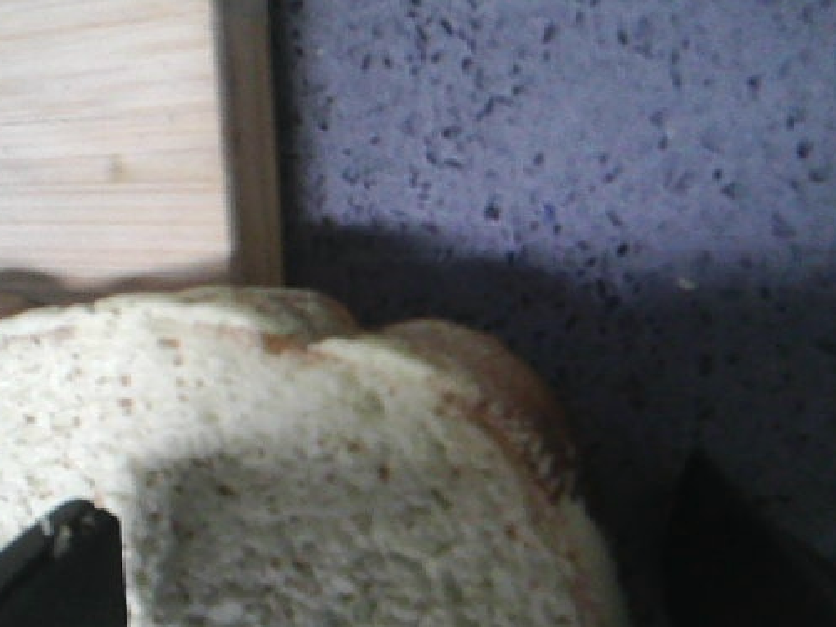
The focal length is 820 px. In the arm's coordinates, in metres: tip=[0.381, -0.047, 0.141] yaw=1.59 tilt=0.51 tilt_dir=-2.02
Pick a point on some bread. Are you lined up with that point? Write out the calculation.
Bread: at (367, 564)
Going straight down, the gripper lands at: (392, 554)
Error right in the image ≈ -0.002 m
Error up in the image ≈ -0.001 m
Image right, in the arm's axes = (cos(yaw), sin(yaw)) = (cos(1.59), sin(1.59)) = (-0.019, 1.000)
Image up, in the arm's axes = (-sin(yaw), cos(yaw)) = (-1.000, -0.019)
Move = error right × image right + error up × image up = -0.002 × (-0.019, 1.000) + (-0.001) × (-1.000, -0.019) = (0.001, -0.002) m
New position = tip + move = (0.381, -0.047) + (0.001, -0.002) = (0.382, -0.049) m
Distance to move = √(0.001² + (-0.002)²) = 0.002 m
Lined up (within 0.02 m)? 0.002 < 0.02, so yes
